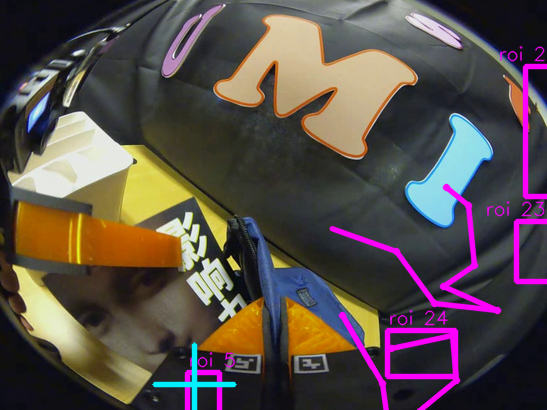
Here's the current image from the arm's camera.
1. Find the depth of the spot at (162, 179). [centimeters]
about 55.4cm
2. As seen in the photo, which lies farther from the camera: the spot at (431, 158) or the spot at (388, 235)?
the spot at (388, 235)
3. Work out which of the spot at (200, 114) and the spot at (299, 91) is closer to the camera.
the spot at (299, 91)
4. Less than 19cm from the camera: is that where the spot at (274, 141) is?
no
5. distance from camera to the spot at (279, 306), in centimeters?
about 11.3cm
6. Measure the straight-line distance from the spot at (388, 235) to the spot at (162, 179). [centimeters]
about 67.3cm
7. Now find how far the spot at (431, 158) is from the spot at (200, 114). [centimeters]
about 59.0cm
